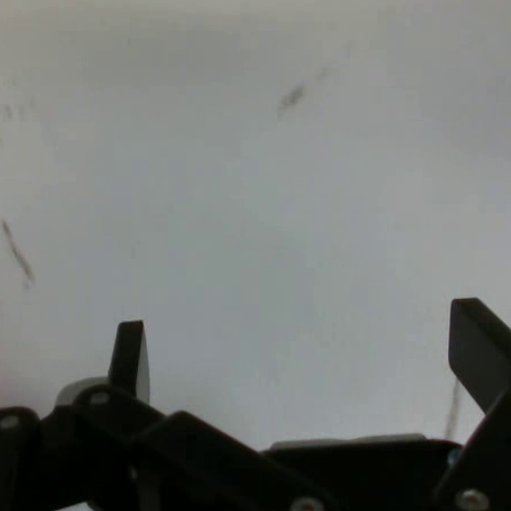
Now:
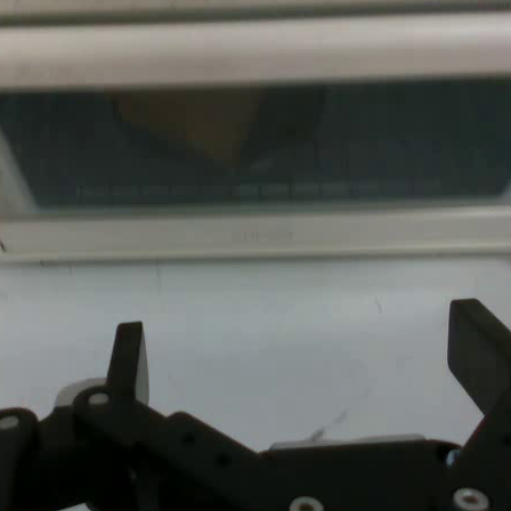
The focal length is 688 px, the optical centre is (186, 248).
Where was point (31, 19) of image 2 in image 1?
out of view
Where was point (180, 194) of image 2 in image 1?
out of view
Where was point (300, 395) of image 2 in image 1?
[275, 65]
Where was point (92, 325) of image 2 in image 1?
[40, 8]
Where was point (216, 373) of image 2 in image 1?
[182, 49]
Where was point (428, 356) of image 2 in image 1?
[410, 20]
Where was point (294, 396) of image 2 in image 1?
[269, 66]
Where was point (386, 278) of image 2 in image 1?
out of view
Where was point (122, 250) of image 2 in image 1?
out of view
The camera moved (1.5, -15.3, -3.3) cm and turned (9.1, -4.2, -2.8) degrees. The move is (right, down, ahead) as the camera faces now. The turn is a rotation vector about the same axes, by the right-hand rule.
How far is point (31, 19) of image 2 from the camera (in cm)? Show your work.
Same point in image 1: out of view, so can't triangulate
Depth ~ 32.1 cm
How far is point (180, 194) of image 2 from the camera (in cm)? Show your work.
Same point in image 1: out of view, so can't triangulate
Depth ~ 49.1 cm
